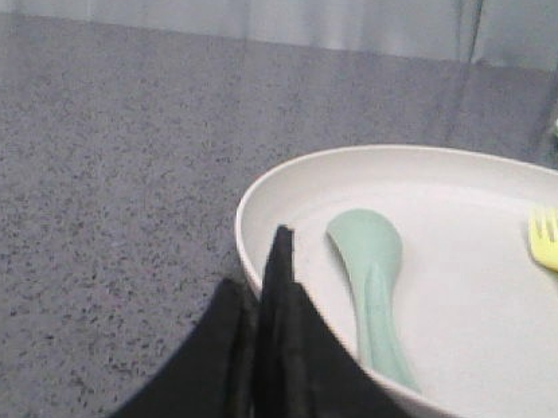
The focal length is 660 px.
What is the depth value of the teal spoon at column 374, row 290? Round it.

about 0.28 metres

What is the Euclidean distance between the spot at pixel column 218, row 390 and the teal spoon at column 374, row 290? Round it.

about 0.20 metres

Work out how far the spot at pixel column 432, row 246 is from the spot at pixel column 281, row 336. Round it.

about 0.25 metres

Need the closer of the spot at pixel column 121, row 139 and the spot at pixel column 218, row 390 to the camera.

the spot at pixel column 218, row 390

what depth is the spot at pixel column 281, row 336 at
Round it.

about 0.10 metres

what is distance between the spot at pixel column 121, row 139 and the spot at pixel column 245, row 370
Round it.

about 0.35 metres

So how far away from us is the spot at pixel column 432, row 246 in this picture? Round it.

about 0.34 metres

